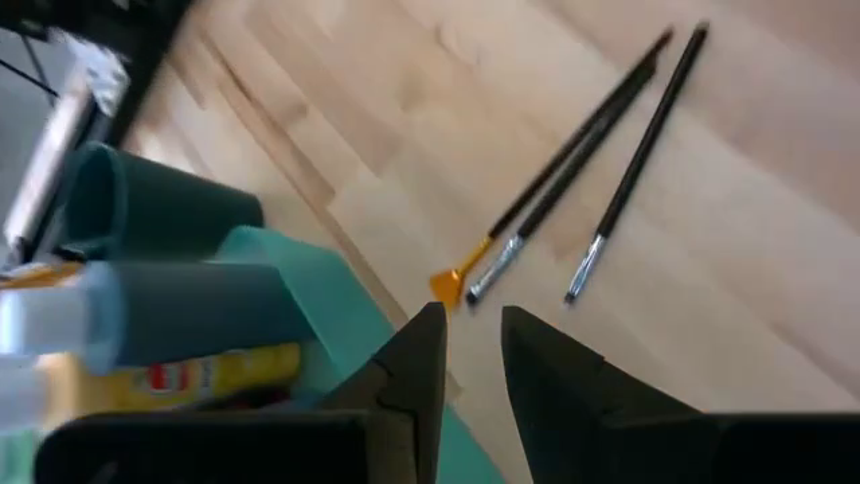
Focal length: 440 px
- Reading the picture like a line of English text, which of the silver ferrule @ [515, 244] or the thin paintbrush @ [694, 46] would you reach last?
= the thin paintbrush
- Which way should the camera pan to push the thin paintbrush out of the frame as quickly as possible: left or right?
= left
